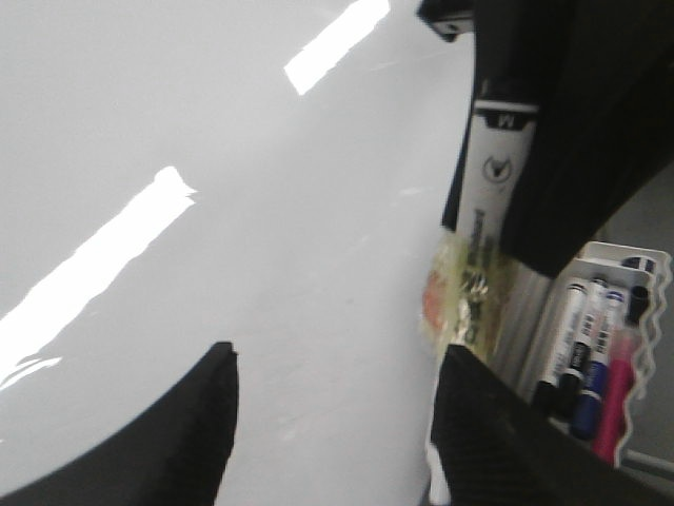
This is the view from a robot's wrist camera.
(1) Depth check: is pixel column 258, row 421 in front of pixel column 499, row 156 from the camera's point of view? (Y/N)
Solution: N.
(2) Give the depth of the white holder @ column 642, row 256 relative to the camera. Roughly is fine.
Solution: 21 in.
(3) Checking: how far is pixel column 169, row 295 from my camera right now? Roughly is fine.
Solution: 9 in.
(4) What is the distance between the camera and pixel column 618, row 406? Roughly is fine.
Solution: 15 in.
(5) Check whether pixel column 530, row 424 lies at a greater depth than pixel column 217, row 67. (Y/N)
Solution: N.
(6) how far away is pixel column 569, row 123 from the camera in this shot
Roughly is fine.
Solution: 5 in.
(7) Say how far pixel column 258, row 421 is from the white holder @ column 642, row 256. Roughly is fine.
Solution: 19 in.
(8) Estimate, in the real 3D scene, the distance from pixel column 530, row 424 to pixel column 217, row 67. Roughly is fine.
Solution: 10 in.
